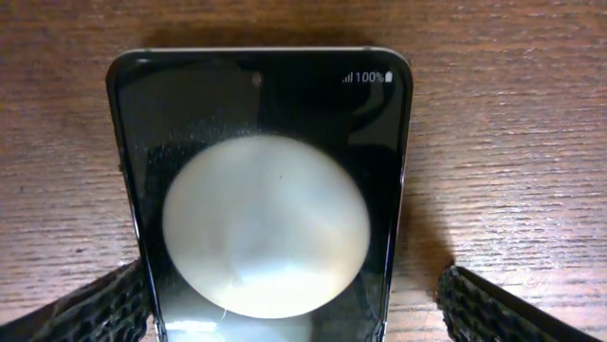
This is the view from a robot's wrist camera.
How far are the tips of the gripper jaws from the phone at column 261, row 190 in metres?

0.036 metres

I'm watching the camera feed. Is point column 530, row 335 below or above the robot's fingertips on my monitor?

below

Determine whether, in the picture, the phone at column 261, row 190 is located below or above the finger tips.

above

